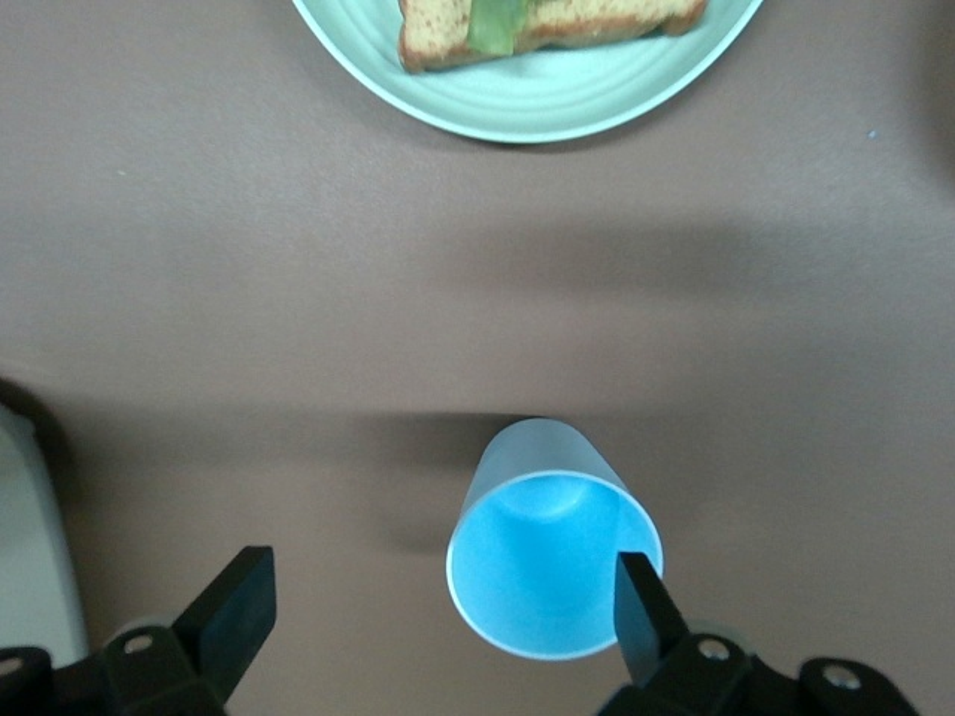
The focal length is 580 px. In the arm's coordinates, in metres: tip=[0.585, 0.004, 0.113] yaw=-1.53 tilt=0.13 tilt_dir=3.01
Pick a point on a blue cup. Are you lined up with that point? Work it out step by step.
Blue cup: at (548, 513)
Where the gripper would land: (455, 514)
Offset right in the image ≈ 0.039 m
Offset up in the image ≈ -0.039 m
Image right, in the arm's axes = (cos(yaw), sin(yaw)) = (cos(-1.53), sin(-1.53)) = (0.041, -0.999)
Image up, in the arm's axes = (-sin(yaw), cos(yaw)) = (0.999, 0.041)
Move = offset right · image right + offset up · image up = 0.039 · (0.041, -0.999) + (-0.039) · (0.999, 0.041) = (-0.037, -0.041) m
New position = tip + move = (0.585, 0.004) + (-0.037, -0.041) = (0.548, -0.037) m
Distance to move = √((-0.037)² + (-0.041)²) = 0.055 m
Lined up (within 0.02 m)? 0.055 ≥ 0.02, so no
